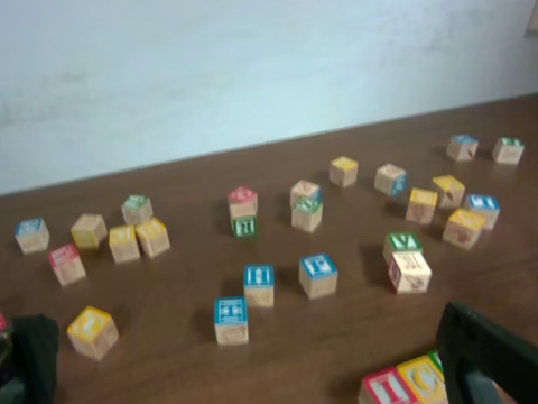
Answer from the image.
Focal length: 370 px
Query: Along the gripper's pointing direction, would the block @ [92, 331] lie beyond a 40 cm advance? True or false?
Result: False.
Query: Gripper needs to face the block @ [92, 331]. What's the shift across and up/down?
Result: Left by 13.1 cm and down by 18.1 cm.
